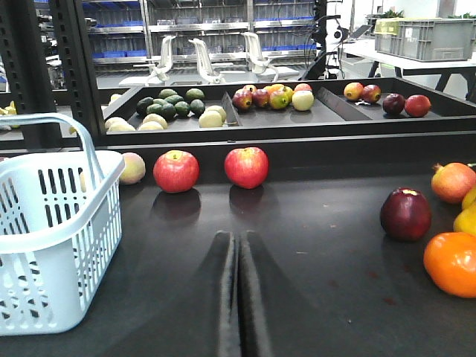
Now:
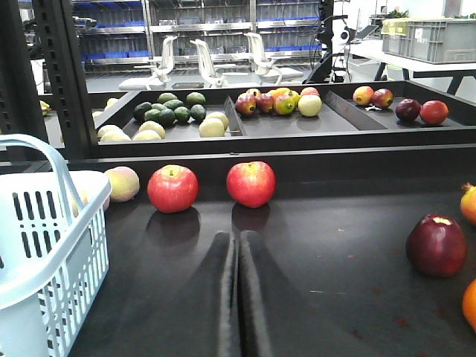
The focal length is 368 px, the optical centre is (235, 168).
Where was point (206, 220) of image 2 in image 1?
[206, 199]
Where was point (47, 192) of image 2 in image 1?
[69, 169]
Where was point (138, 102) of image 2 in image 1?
[141, 97]
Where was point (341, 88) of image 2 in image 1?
[332, 84]
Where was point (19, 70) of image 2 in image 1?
[35, 65]
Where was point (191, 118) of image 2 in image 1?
[191, 112]
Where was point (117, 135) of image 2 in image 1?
[122, 126]
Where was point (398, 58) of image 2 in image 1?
[389, 56]
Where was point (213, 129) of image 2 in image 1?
[212, 120]
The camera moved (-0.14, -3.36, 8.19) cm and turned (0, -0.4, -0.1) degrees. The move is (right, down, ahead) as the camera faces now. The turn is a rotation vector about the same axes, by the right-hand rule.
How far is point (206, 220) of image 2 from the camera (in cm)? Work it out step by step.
Same point in image 1: (206, 199)
Lens distortion: small
With the camera's turn undone = (206, 199) rotated by (0, 0.4, 0.1) degrees = (209, 199)
Parallax in y = 199 - 220 = -21 px
Pixels from centre = 199 - 168 = 31 px
Depth = (focal length · move down - pixels from centre · move ahead) / parallax = (368 · (-3.36) - 31 · 8.19) / (-21) = (-1236.48 - 253.89) / (-21) = -1490.37 / (-21) = 71.0 cm
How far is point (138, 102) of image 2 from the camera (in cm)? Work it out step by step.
Same point in image 1: (141, 97)
Lens distortion: small
With the camera's turn undone = (141, 97) rotated by (0, 0.4, 0.1) degrees = (144, 97)
Parallax in x = 144 - 138 = 6 px, too small to triangulate
Depth ≈ 150.7 cm
